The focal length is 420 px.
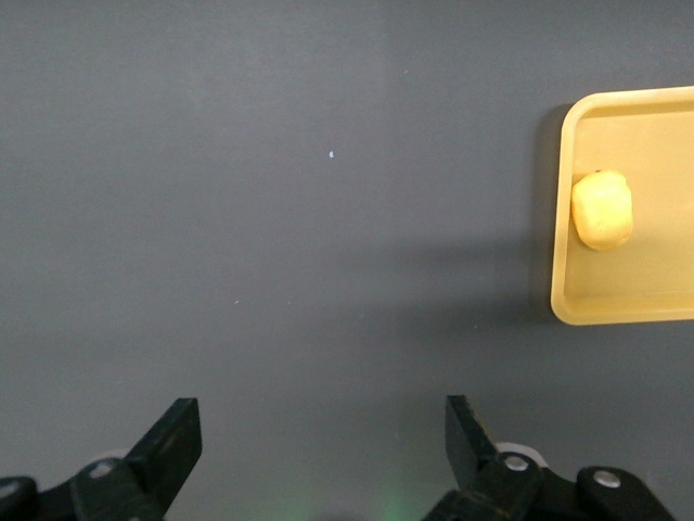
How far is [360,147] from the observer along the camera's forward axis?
485mm

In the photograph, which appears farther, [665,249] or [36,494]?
[665,249]

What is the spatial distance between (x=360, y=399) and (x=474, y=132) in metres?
0.37

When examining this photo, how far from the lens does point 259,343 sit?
1.825 ft

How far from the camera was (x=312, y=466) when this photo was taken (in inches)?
23.93

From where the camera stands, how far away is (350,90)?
0.47 metres

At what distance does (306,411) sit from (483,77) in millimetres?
476

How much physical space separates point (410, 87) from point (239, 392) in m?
0.45

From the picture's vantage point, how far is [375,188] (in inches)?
19.58

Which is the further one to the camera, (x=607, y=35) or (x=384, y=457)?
(x=384, y=457)

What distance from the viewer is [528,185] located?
49.2cm

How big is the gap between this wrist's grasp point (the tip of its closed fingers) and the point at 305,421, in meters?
0.45

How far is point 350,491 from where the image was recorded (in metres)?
0.62

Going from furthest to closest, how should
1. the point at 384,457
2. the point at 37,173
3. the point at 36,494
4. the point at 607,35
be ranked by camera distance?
the point at 384,457 > the point at 37,173 > the point at 607,35 > the point at 36,494

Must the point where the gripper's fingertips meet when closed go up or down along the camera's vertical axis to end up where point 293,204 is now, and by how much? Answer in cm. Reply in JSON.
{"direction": "up", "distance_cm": 13.5}

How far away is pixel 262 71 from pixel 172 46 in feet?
0.34

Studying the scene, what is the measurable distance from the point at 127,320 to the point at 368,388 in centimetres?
33.2

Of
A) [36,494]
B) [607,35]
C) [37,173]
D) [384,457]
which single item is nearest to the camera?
[36,494]

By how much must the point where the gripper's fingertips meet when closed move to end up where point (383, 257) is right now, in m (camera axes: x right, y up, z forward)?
(0.051, 0.071, 0.356)

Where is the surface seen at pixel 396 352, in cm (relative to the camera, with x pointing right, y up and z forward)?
(6.1, -11.5, 55.4)

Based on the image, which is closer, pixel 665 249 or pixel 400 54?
pixel 400 54

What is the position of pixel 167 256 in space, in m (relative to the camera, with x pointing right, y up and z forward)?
(-0.230, 0.011, 0.526)

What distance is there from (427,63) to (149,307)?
17.81 inches

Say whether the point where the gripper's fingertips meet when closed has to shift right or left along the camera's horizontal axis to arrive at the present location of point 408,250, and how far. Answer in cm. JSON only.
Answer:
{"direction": "right", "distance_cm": 8.1}

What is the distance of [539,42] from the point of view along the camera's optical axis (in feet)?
1.48

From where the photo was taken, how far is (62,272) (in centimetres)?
53.5

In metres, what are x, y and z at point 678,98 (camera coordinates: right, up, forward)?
(0.344, 0.175, 0.437)
